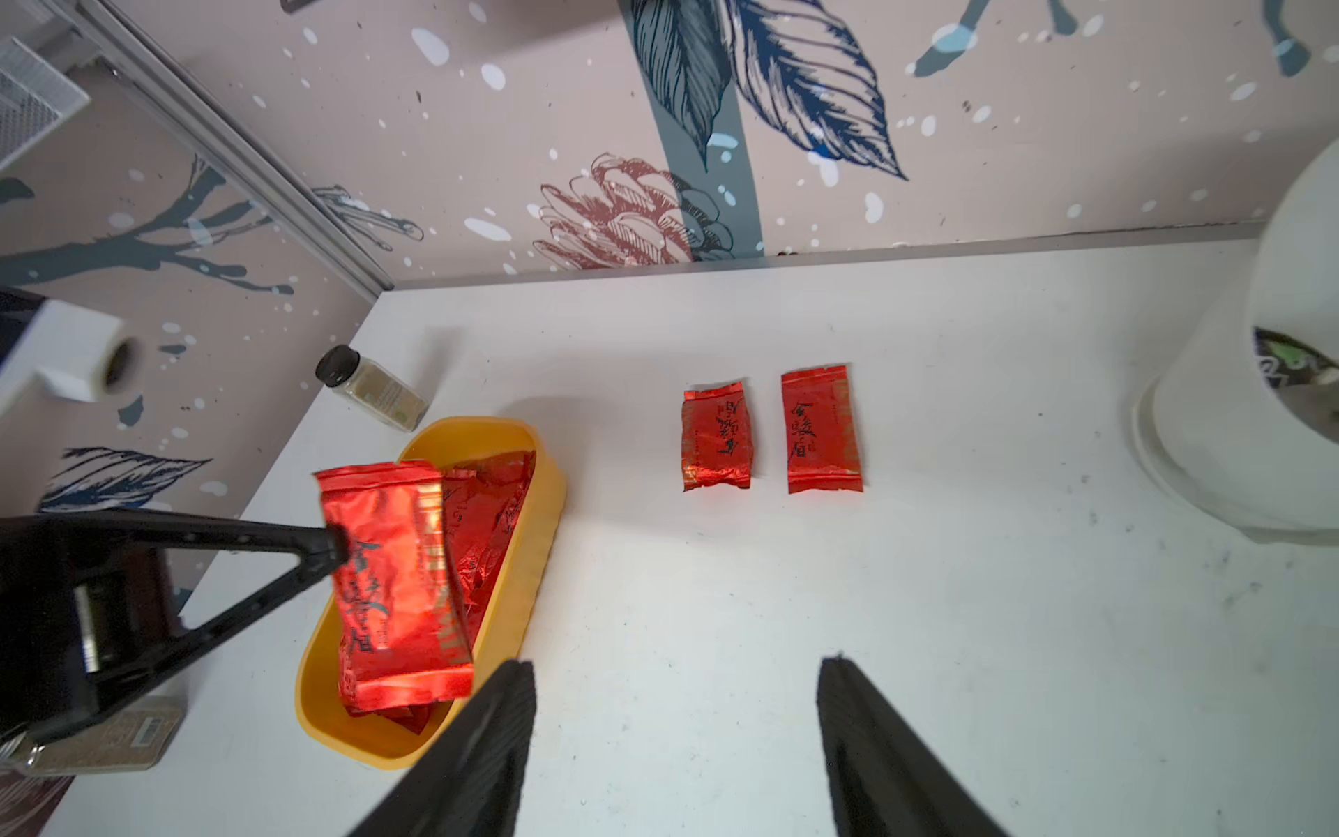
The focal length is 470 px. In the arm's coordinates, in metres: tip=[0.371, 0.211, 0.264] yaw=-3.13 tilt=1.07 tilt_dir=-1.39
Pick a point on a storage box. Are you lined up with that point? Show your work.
Storage box: pixel (526, 564)
Spot straight below the gripper: (791, 726)
Gap right in the image ≈ -0.189 m
Gap up in the image ≈ 0.101 m
Image right, in the arm's axes = (cos(yaw), sin(yaw)) = (cos(-3.13), sin(-3.13)) = (-1.000, -0.012)
Image up, in the arm's axes = (-sin(yaw), cos(yaw)) = (0.012, -1.000)
Move = gap right × image right + gap up × image up = -0.189 × (-1.000, -0.012) + 0.101 × (0.012, -1.000) = (0.190, -0.099) m
Goal = tip + move = (0.371, 0.211) + (0.190, -0.099) = (0.561, 0.112) m
Distance to move = √(0.190² + (-0.099)²) = 0.214 m
Lined up (within 0.02 m)? 0.214 ≥ 0.02, so no
